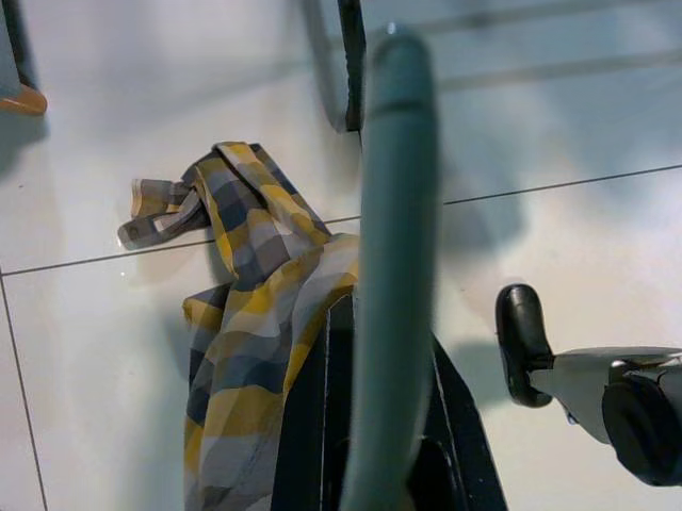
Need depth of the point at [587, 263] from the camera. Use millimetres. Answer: About 697 mm.
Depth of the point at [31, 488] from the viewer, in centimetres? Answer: The depth is 66.0 cm.
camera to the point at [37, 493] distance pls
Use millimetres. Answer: It's 661 mm away.
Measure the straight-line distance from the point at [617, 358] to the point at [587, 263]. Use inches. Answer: Looks like 12.5 in.
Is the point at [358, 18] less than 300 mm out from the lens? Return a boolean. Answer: False
